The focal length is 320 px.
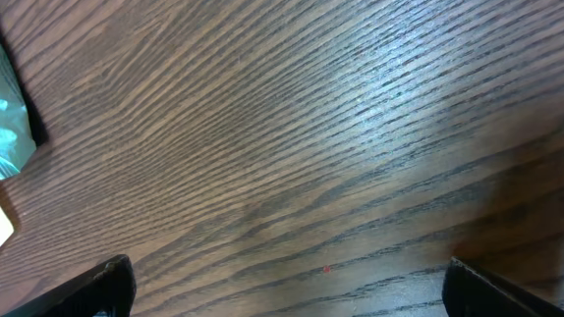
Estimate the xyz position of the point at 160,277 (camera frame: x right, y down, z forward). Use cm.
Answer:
(-6.4, 6.3, 16.9)

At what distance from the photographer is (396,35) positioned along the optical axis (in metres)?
0.101

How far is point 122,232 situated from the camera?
6.98 inches

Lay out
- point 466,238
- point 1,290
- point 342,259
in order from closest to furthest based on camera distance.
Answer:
point 466,238
point 342,259
point 1,290

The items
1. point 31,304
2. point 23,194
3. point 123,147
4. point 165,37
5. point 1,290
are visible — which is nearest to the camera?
point 31,304

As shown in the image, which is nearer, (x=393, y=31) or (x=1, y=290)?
(x=393, y=31)

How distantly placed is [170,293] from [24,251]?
14.1cm

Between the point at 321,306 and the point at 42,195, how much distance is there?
7.58 inches

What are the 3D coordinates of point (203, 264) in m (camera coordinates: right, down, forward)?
(-0.037, 0.051, 0.153)

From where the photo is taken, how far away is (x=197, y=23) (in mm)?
134

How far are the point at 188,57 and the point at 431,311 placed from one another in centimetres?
13.8

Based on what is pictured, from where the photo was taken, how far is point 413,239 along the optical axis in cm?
10.8

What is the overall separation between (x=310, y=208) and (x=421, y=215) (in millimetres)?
40

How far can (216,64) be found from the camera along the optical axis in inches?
5.22

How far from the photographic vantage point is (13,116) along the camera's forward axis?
0.188 metres

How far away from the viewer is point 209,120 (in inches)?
5.46

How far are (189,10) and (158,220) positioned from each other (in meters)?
0.101

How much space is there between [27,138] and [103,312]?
15.8 centimetres

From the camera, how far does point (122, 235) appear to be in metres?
0.178

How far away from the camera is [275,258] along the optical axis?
135 mm

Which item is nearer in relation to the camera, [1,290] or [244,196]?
[244,196]

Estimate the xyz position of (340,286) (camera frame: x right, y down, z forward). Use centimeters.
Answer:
(2.3, 5.0, 12.3)

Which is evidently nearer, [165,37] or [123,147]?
[165,37]
